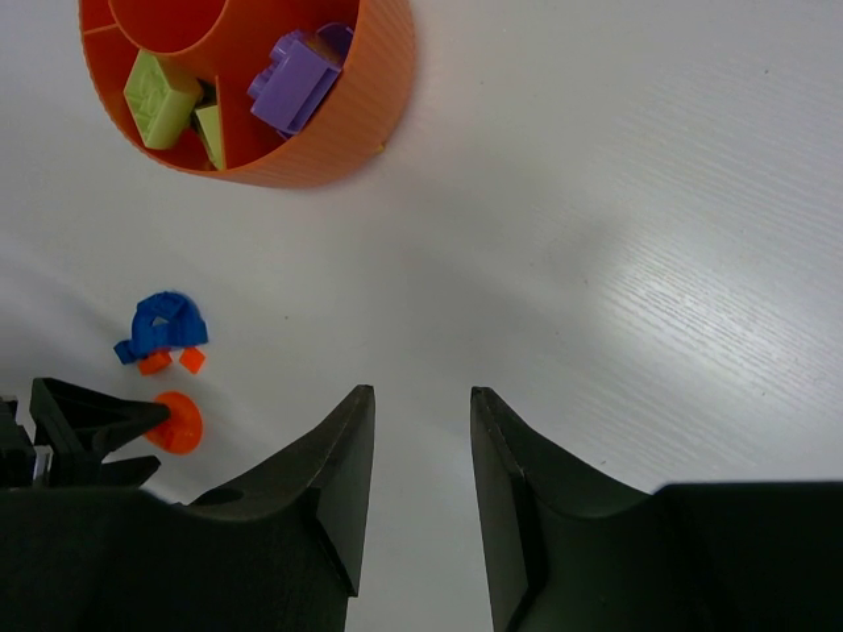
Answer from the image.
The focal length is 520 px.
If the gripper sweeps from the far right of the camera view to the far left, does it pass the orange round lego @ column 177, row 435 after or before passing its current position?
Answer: after
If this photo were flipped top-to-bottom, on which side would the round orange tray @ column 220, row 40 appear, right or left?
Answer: left
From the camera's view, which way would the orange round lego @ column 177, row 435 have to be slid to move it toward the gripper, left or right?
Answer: right
